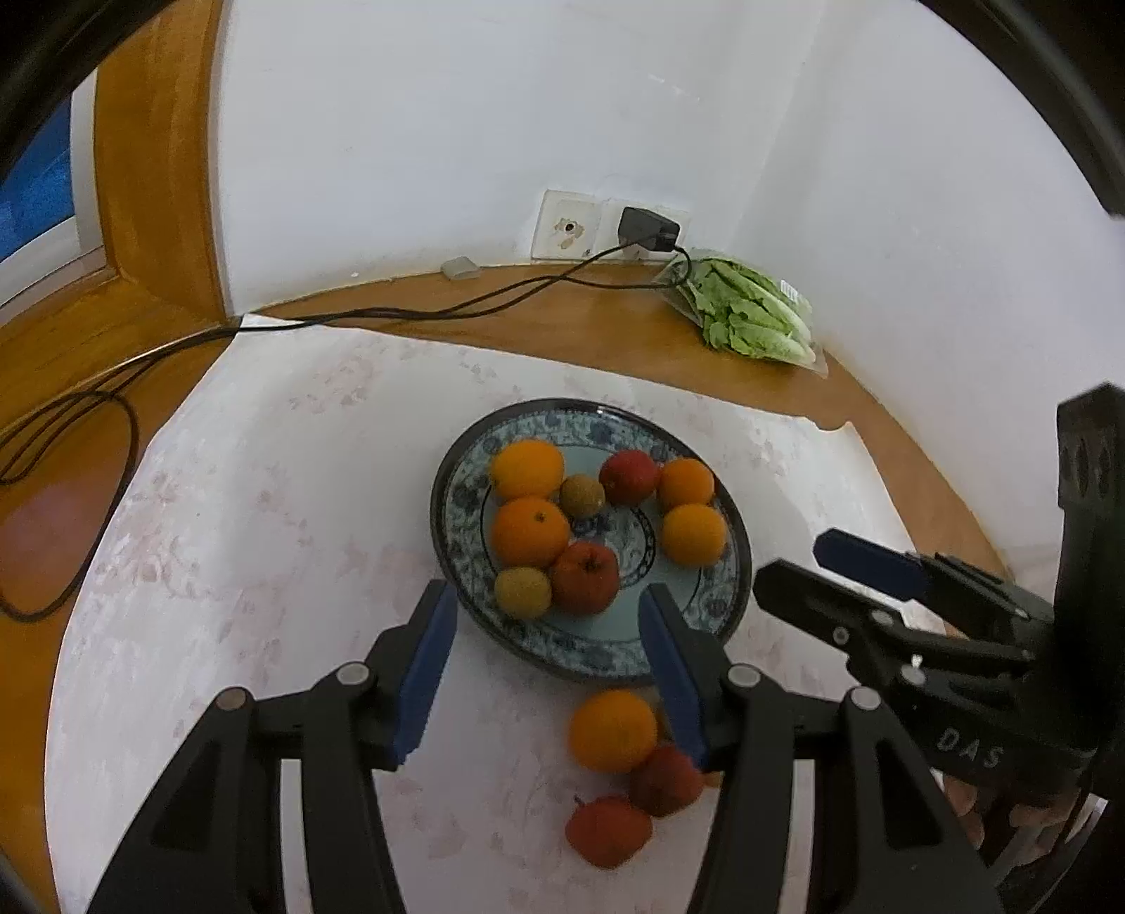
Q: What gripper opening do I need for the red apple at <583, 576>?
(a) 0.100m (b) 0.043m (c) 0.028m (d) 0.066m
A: c
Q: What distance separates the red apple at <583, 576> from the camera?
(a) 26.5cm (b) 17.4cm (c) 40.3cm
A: b
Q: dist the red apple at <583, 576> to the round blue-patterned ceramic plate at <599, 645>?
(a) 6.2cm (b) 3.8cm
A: b
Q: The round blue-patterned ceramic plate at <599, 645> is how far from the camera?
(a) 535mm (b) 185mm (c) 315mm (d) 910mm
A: b
